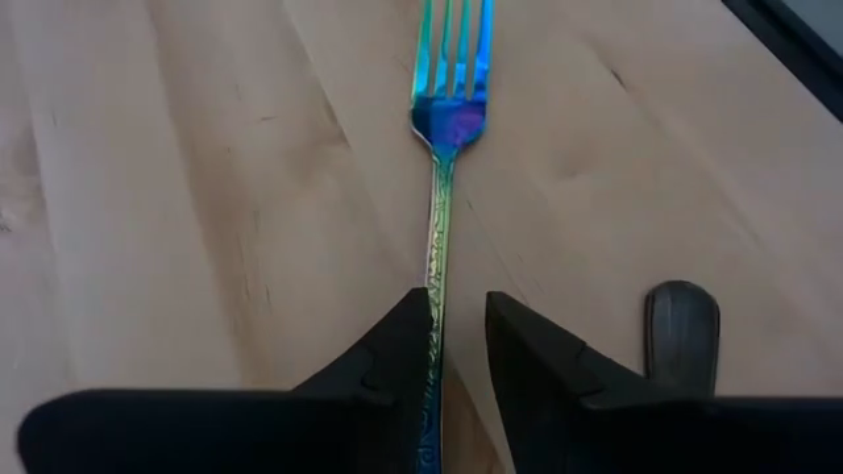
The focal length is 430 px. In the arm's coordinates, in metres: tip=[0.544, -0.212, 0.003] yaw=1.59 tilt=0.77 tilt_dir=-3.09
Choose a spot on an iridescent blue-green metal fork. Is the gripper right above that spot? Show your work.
Iridescent blue-green metal fork: pixel (445, 198)
Where the gripper would land: (463, 315)
Error right in the image ≈ -0.004 m
Error up in the image ≈ 0.028 m
Image right, in the arm's axes = (cos(yaw), sin(yaw)) = (cos(1.59), sin(1.59)) = (-0.019, 1.000)
Image up, in the arm's axes = (-sin(yaw), cos(yaw)) = (-1.000, -0.019)
Move = error right × image right + error up × image up = -0.004 × (-0.019, 1.000) + 0.028 × (-1.000, -0.019) = (-0.028, -0.005) m
Target = tip + move = (0.544, -0.212) + (-0.028, -0.005) = (0.516, -0.217) m
Length of the move = √((-0.028)² + (-0.005)²) = 0.028 m
Lined up (within 0.02 m)? 0.028 ≥ 0.02, so no
